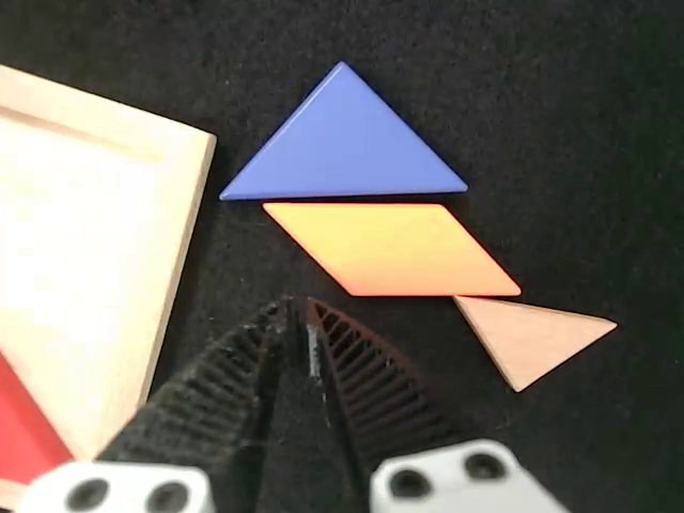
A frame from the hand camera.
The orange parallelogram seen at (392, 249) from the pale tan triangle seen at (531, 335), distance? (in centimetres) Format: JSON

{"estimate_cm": 4.8}

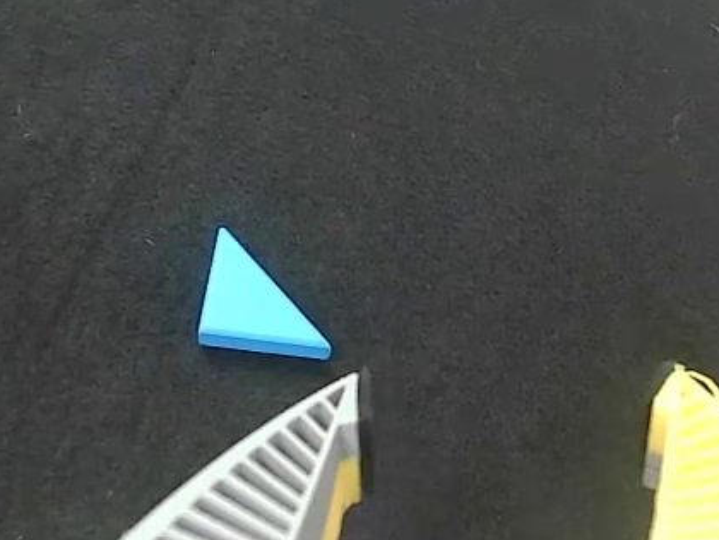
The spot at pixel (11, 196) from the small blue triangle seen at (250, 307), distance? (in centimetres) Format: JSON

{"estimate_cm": 7.4}

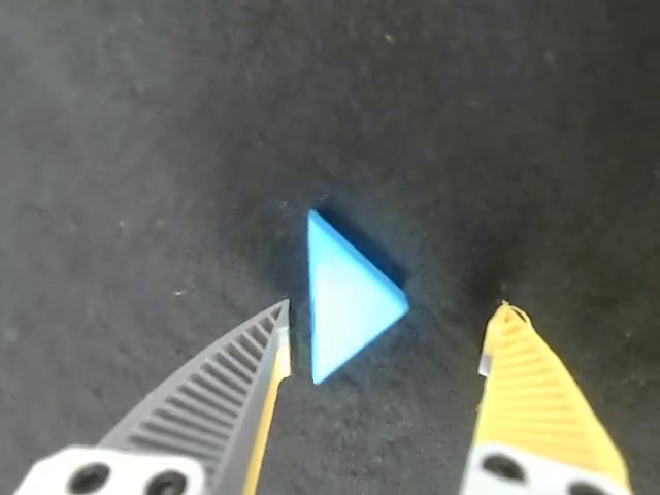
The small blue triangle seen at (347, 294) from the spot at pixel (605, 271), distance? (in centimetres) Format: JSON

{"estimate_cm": 6.4}

